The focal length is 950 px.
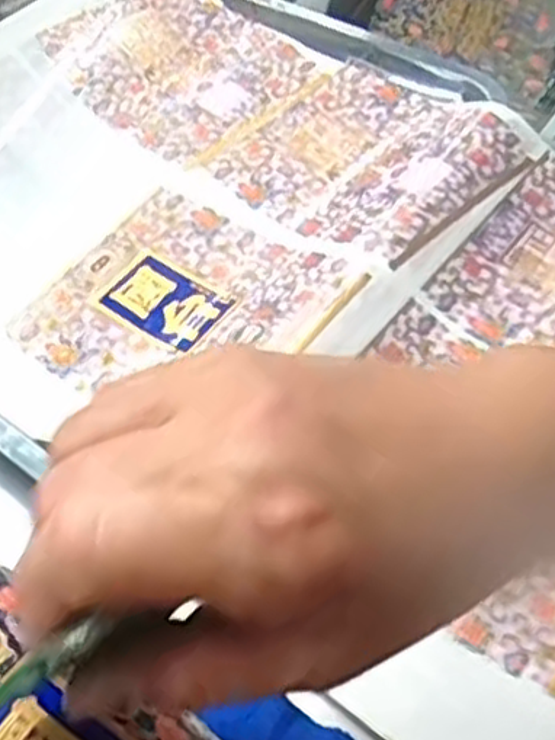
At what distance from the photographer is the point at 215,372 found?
219 mm

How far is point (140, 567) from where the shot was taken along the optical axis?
0.595 feet

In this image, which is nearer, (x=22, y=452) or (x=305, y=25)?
(x=22, y=452)

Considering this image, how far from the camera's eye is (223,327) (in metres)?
0.46

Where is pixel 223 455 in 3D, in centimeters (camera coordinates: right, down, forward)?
(-1.1, 1.7, 19.3)

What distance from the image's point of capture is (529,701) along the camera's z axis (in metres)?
0.36

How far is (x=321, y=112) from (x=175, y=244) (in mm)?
134

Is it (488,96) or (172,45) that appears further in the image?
(172,45)

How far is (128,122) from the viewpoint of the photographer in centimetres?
56.5

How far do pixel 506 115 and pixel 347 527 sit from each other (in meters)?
0.40

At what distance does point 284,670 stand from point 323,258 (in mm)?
292

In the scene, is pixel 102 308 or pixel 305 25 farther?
pixel 305 25

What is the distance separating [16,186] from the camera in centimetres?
53.2

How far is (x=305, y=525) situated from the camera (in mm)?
189

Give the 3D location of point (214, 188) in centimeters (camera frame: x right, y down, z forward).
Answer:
(-3.6, -10.3, 53.1)

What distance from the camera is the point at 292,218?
0.52 metres

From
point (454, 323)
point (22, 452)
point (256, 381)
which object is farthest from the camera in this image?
point (454, 323)

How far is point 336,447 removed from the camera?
20.2 cm

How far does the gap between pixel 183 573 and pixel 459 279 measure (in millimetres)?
331

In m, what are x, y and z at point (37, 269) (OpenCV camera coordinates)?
(-0.129, -0.054, 0.501)

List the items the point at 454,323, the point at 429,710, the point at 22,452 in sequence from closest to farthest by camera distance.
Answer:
1. the point at 429,710
2. the point at 22,452
3. the point at 454,323

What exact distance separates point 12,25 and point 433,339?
0.33 metres
